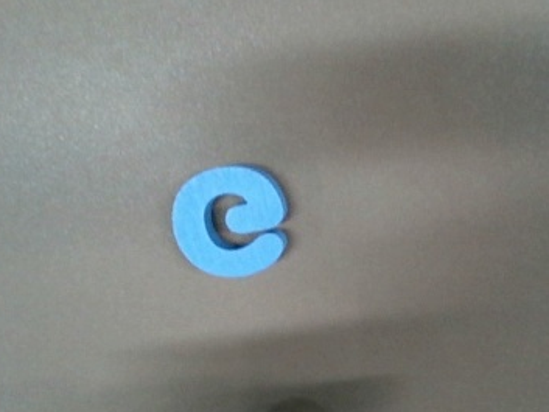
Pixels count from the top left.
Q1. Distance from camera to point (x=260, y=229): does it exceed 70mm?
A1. Yes.

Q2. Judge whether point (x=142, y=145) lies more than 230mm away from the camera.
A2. No.

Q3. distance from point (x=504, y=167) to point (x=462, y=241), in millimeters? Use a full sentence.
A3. The real-world distance between point (x=504, y=167) and point (x=462, y=241) is approximately 25mm.

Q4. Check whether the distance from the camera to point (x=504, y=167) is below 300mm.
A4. Yes.

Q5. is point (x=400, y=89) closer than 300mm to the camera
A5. Yes.

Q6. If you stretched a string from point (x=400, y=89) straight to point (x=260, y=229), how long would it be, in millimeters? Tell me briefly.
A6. Straight-line distance, point (x=400, y=89) to point (x=260, y=229): 56mm.

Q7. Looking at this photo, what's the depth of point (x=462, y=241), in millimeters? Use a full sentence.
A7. The scene depth at point (x=462, y=241) is 172mm.

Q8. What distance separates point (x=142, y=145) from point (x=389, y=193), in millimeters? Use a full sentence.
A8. Going straight from point (x=142, y=145) to point (x=389, y=193) covers 72mm.

